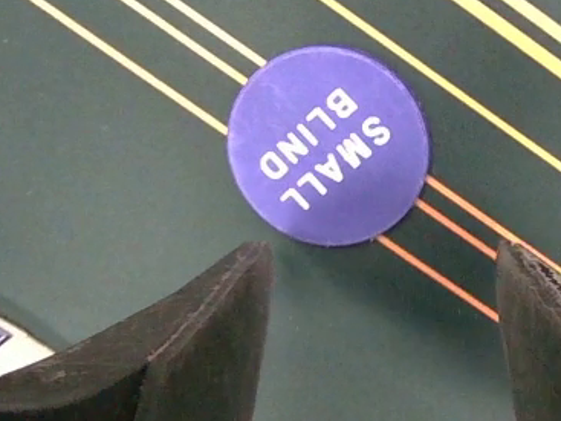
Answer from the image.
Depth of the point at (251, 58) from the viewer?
15.5 centimetres

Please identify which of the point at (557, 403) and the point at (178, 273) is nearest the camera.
The point at (557, 403)

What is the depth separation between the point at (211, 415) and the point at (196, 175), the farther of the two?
6.4 centimetres

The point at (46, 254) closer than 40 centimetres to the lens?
Yes

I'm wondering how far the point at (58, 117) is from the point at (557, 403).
13.5 centimetres

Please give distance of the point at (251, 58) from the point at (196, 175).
3.3 centimetres

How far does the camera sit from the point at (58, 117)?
17.5 centimetres

